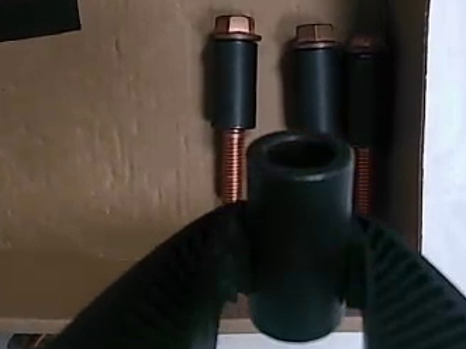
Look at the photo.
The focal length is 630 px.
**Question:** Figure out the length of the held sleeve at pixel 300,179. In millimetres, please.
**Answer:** 44 millimetres

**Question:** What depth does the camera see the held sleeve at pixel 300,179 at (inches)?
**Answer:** 4.6 inches

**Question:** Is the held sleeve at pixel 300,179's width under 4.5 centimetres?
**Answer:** yes

